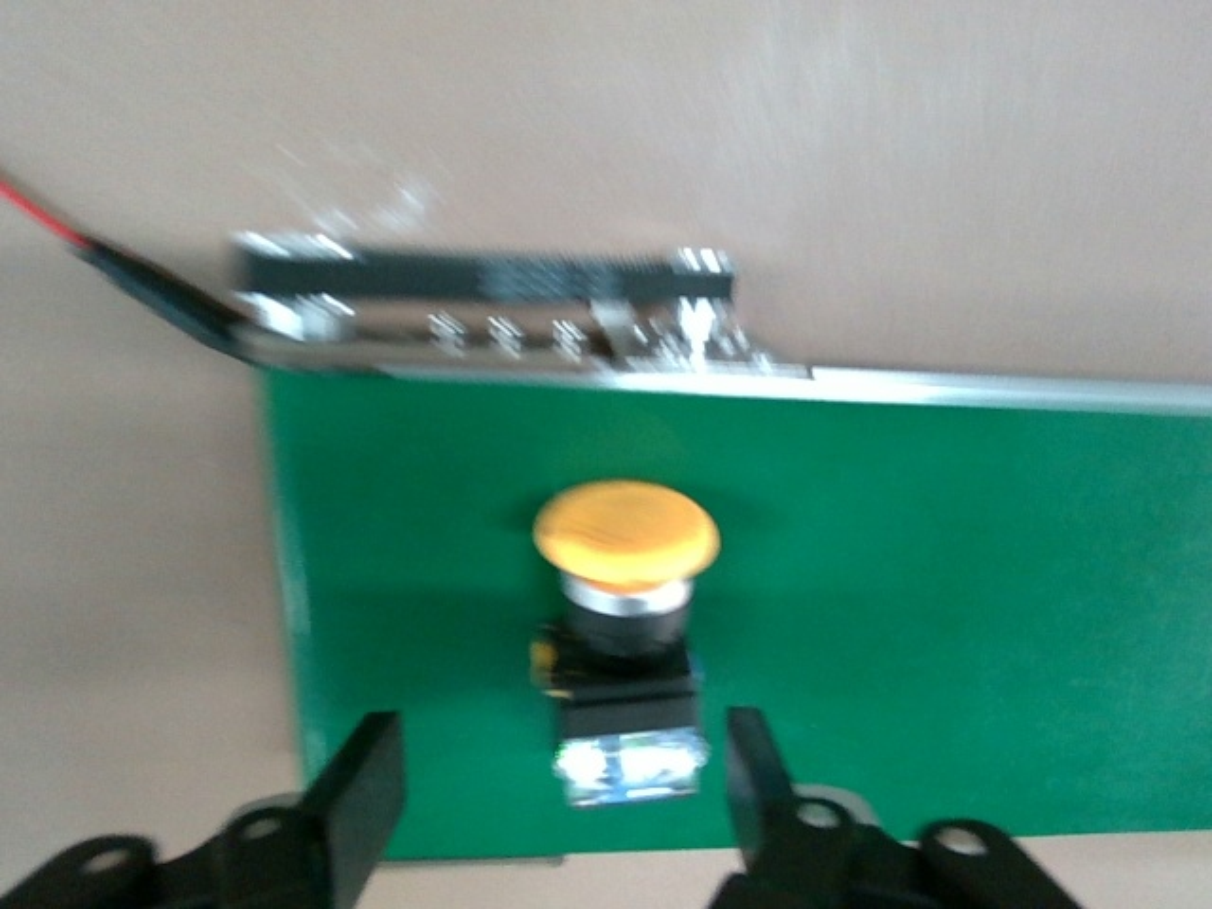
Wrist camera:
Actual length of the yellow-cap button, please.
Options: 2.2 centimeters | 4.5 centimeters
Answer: 4.5 centimeters
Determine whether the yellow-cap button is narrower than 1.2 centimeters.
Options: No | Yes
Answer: No
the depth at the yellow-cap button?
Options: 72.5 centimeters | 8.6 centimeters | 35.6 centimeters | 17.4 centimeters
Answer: 17.4 centimeters
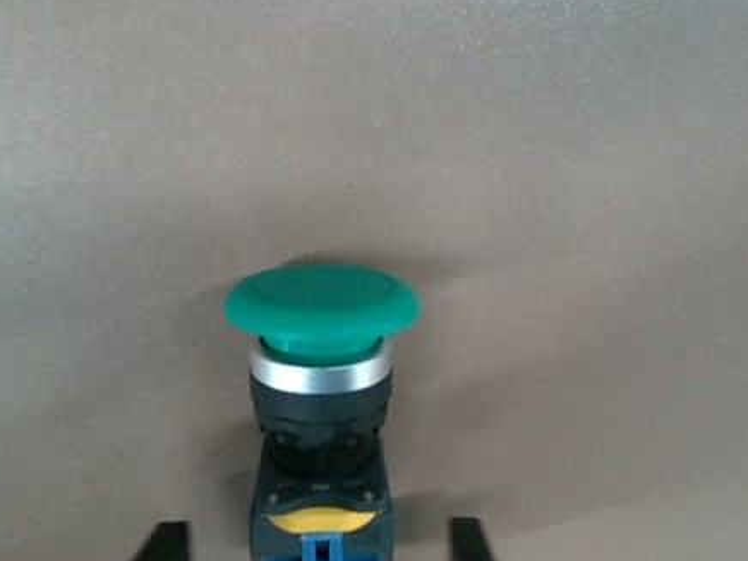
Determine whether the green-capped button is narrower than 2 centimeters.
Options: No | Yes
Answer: No
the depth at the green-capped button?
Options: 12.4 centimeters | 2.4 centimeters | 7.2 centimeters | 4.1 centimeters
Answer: 12.4 centimeters
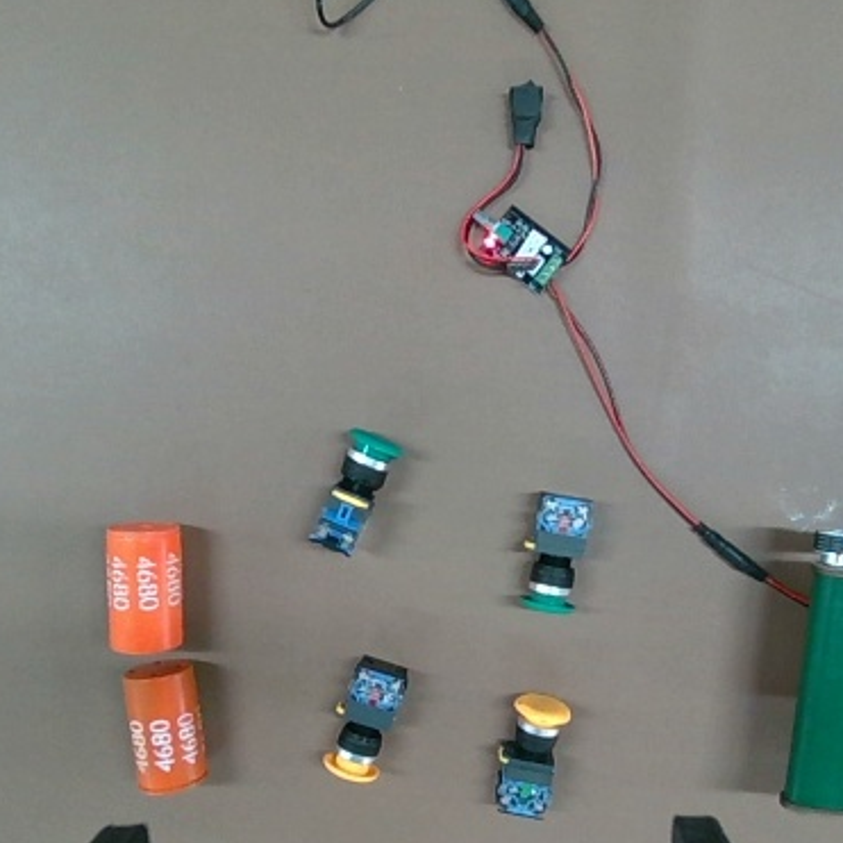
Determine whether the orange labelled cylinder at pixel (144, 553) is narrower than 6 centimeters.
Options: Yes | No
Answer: Yes
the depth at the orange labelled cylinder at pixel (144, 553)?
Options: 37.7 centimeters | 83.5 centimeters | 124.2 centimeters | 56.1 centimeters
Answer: 56.1 centimeters
